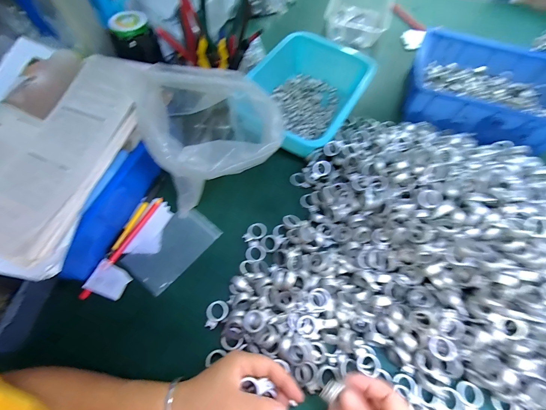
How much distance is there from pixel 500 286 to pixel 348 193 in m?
0.214

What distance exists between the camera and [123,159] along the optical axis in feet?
1.135

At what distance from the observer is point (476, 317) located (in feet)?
1.011

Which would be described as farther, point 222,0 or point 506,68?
point 506,68

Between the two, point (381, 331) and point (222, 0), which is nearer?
point (381, 331)

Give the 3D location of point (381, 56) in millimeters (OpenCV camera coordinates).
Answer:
(273, -375, 643)

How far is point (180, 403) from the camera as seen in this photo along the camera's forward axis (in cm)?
24.2

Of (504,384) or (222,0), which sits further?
(222,0)

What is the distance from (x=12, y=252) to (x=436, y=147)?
555 mm

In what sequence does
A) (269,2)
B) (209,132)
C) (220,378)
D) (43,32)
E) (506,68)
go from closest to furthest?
(220,378) < (209,132) < (506,68) < (269,2) < (43,32)

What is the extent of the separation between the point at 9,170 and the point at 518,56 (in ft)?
3.038

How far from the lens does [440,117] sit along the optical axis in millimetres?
487

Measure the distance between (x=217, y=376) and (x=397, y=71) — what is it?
0.762 m

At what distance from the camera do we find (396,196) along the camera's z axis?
374 mm

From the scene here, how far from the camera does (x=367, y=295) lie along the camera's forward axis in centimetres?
34.6

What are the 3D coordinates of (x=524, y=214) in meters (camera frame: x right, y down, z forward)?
(0.314, 0.012, 0.318)

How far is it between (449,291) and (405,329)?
7.5 cm

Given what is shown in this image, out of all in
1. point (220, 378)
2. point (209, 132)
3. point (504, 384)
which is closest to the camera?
point (220, 378)

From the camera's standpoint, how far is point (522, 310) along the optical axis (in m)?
0.299

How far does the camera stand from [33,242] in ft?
0.914

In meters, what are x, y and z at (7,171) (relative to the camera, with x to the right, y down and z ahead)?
(-0.346, -0.044, 0.332)

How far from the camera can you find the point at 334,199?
0.403m

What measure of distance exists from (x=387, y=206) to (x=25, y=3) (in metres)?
1.660
